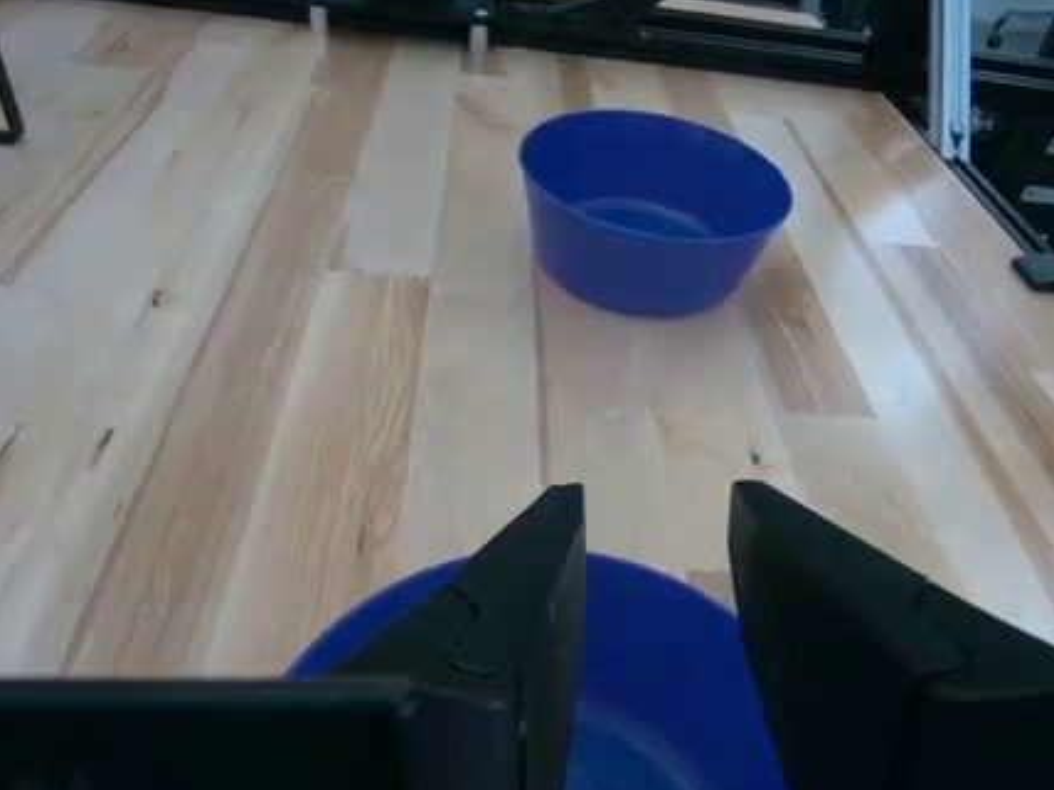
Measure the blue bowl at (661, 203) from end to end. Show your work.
Actual size ≈ 11.3 cm
Edges: (530, 214), (786, 214)
Size in pixels = 786 − 530 = 256 px
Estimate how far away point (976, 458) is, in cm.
30.3
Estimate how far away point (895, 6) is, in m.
0.576
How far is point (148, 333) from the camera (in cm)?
29.1
